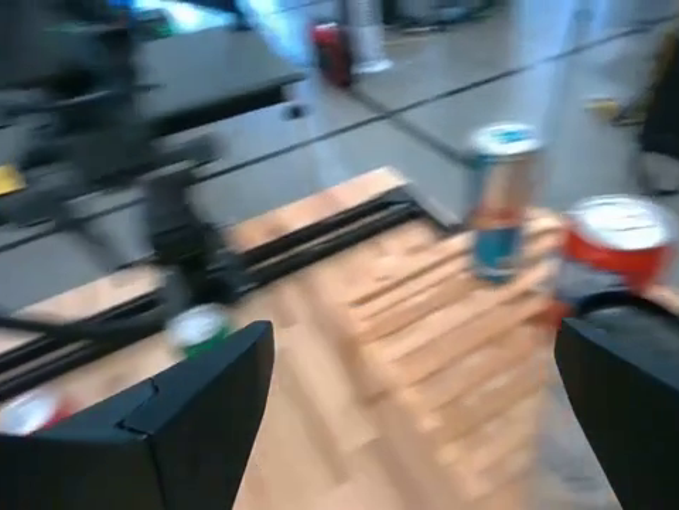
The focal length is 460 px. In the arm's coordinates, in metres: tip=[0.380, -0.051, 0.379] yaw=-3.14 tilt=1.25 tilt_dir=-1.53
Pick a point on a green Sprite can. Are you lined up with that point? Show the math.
Green Sprite can: at (200, 327)
Spot straight below the gripper: below the picture
Gap right in the picture ~ -0.233 m
Gap up in the picture ~ 0.260 m
Picture right, in the arm's axes = (cos(yaw), sin(yaw)) = (cos(-3.14), sin(-3.14)) = (-1.000, -0.002)
Picture up, in the arm's axes = (-sin(yaw), cos(yaw)) = (0.002, -1.000)
Move = gap right * picture right + gap up * picture up = -0.233 * (-1.000, -0.002) + 0.260 * (0.002, -1.000) = (0.234, -0.260) m
New position = tip + move = (0.380, -0.051) + (0.234, -0.260) = (0.614, -0.311) m
Distance to move = sqrt(0.234**2 + (-0.260)**2) = 0.350 m
Lined up (within 0.02 m)? 0.350 >= 0.02, so no
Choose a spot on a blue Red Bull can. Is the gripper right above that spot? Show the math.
Blue Red Bull can: at (504, 140)
Spot straight below the gripper: below the picture
Gap right in the picture ~ 0.077 m
Gap up in the picture ~ 0.259 m
Picture right, in the arm's axes = (cos(yaw), sin(yaw)) = (cos(-3.14), sin(-3.14)) = (-1.000, -0.002)
Picture up, in the arm's axes = (-sin(yaw), cos(yaw)) = (0.002, -1.000)
Move = gap right * picture right + gap up * picture up = 0.077 * (-1.000, -0.002) + 0.259 * (0.002, -1.000) = (-0.076, -0.259) m
New position = tip + move = (0.380, -0.051) + (-0.076, -0.259) = (0.304, -0.310) m
Distance to move = sqrt((-0.076)**2 + (-0.259)**2) = 0.270 m
Lined up (within 0.02 m)? 0.270 >= 0.02, so no
